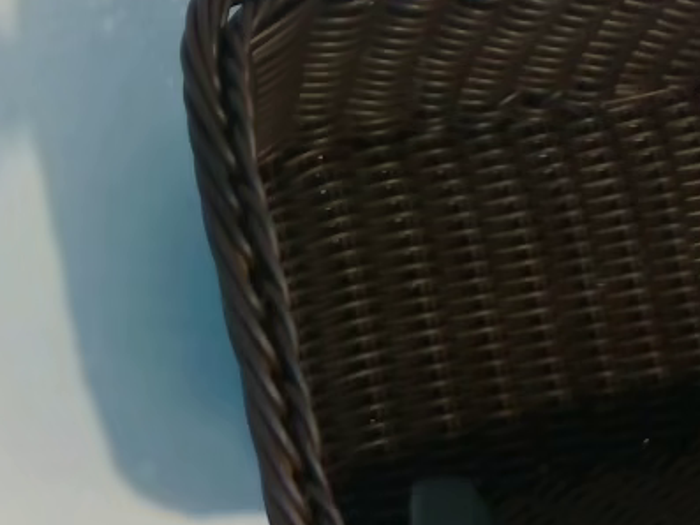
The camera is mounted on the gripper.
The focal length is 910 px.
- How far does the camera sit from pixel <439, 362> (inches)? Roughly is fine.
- About 11 inches
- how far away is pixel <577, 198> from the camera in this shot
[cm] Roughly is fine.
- About 29 centimeters
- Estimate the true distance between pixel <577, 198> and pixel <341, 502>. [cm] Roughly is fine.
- About 12 centimeters
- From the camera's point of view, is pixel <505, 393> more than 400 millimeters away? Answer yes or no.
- No
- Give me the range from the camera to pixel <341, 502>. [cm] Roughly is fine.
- About 27 centimeters
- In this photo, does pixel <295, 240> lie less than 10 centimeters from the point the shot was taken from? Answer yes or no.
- No
